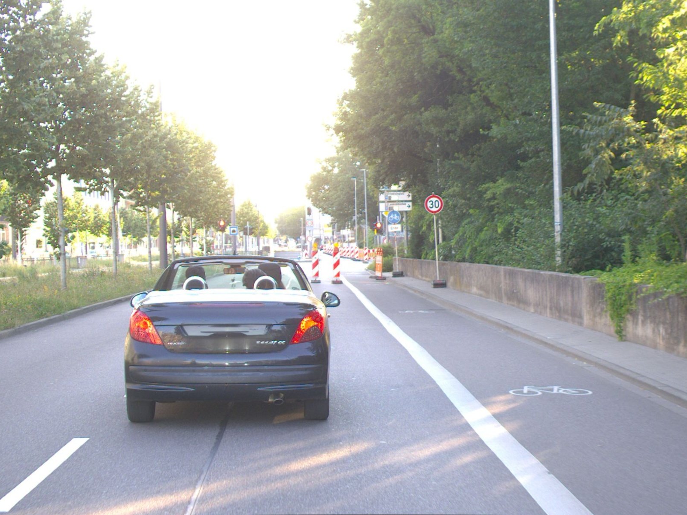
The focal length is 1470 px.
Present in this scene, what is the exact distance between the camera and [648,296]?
19.1 metres

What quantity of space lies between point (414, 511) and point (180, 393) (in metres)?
3.30

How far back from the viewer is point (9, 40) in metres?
27.7

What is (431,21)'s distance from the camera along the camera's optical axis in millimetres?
38874

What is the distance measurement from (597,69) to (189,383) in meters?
20.2

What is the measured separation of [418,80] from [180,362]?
1399 inches

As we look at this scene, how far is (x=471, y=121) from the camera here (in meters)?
44.9

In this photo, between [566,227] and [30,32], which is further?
[566,227]

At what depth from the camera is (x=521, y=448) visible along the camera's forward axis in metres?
10.7

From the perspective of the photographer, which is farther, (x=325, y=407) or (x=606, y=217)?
(x=606, y=217)

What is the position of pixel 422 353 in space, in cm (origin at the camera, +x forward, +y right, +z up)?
(1959, 105, -127)

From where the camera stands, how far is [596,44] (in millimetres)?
29977

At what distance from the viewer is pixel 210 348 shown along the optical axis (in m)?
11.3

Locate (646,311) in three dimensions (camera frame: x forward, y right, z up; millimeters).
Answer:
(19191, 3960, -701)

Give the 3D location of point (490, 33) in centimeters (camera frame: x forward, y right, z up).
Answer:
(3210, 321, 486)

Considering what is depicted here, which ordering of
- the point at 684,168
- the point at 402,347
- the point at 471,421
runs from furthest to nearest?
1. the point at 684,168
2. the point at 402,347
3. the point at 471,421

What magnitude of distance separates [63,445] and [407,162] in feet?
165

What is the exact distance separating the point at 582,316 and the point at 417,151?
122 feet

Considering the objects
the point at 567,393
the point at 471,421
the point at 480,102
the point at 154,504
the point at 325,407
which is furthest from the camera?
the point at 480,102

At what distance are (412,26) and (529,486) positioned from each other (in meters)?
30.5

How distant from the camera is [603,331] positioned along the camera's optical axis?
22.2 m

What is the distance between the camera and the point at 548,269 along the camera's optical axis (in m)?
30.7

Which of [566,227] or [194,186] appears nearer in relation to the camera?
[566,227]
